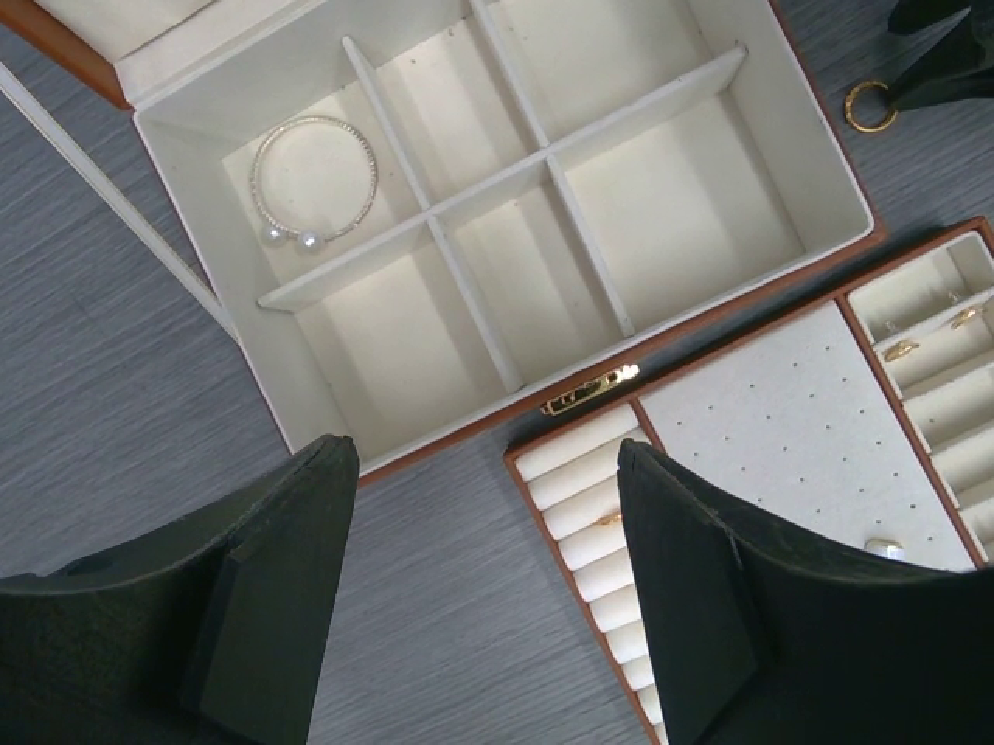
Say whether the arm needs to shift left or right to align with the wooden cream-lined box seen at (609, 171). right
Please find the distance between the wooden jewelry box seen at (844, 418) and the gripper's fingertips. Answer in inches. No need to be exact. 7
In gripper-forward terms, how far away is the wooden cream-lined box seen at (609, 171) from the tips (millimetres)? 157
